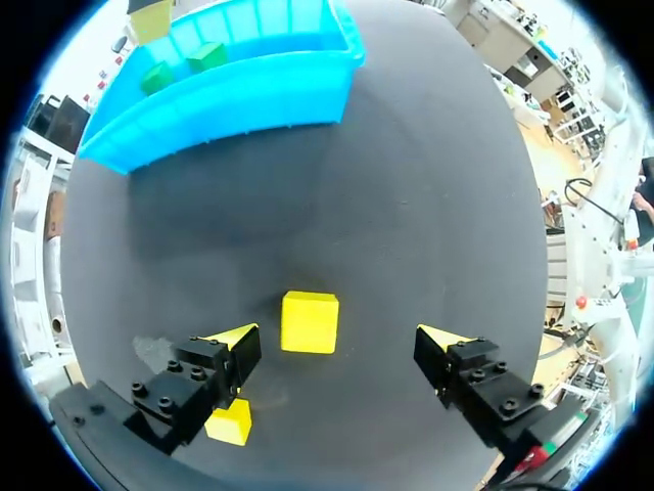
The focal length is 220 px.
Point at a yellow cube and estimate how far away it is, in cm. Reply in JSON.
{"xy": [310, 322], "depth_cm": 10.9}
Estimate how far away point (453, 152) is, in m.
0.160
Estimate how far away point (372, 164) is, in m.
0.151
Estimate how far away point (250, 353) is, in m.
0.095
